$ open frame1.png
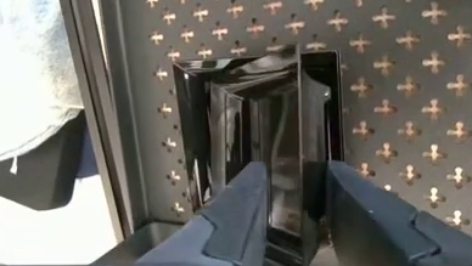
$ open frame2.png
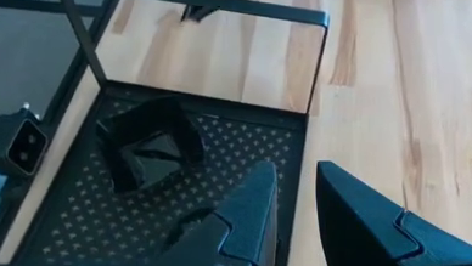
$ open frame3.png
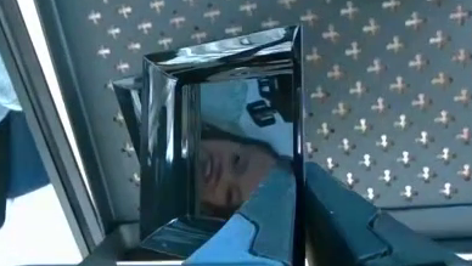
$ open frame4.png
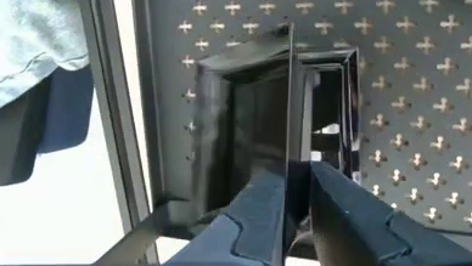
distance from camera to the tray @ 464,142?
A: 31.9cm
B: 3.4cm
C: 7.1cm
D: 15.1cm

D

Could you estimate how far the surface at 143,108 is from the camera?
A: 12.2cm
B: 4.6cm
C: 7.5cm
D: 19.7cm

D

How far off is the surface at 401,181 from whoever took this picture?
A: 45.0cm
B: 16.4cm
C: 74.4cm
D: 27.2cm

B

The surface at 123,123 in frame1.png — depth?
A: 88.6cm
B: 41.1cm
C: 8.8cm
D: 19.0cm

D

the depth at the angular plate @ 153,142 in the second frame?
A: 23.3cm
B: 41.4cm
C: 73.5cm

B

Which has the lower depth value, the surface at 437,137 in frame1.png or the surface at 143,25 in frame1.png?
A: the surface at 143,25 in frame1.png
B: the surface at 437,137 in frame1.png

B

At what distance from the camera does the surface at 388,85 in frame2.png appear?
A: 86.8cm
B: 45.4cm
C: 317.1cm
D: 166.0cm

B

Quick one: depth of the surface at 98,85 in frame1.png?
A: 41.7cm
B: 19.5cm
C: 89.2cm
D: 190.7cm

B

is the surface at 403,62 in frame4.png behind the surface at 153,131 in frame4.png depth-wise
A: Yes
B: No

B

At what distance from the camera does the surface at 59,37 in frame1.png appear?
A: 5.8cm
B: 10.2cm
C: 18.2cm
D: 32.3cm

D

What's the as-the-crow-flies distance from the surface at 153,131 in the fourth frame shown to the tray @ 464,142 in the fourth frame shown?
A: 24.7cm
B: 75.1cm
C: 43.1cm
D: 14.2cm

D

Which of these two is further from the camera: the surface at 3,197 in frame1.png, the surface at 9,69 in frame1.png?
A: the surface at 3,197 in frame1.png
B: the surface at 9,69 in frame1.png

A

